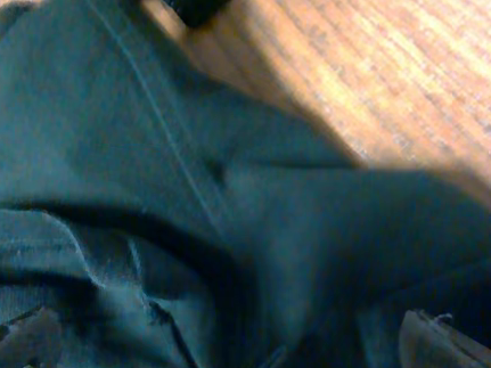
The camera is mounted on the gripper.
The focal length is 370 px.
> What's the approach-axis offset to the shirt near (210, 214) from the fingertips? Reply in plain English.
Along the gripper's pointing direction, the shirt near (210, 214) lies ahead of the fingertips by 44mm.
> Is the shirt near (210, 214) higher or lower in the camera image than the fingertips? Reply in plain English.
The shirt near (210, 214) is higher in the camera image.
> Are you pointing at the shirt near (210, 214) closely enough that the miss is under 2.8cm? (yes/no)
yes
